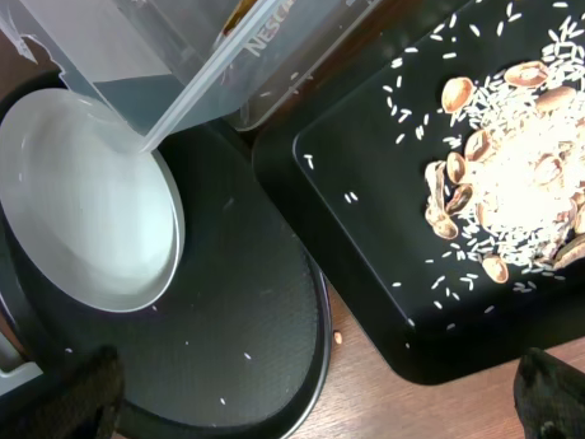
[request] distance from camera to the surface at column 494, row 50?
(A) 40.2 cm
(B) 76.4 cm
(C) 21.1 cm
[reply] (C) 21.1 cm
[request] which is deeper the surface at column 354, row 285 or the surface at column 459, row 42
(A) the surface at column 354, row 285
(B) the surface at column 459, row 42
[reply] (A) the surface at column 354, row 285
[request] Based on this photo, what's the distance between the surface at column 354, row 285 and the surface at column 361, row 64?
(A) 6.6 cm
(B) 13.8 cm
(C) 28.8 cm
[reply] (B) 13.8 cm
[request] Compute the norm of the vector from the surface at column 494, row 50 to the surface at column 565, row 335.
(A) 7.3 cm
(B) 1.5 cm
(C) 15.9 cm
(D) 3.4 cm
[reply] (C) 15.9 cm
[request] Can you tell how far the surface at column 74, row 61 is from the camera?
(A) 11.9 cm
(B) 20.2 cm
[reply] (B) 20.2 cm
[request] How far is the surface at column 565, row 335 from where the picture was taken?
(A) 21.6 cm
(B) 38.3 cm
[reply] (A) 21.6 cm
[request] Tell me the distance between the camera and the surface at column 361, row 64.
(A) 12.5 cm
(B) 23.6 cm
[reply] (B) 23.6 cm
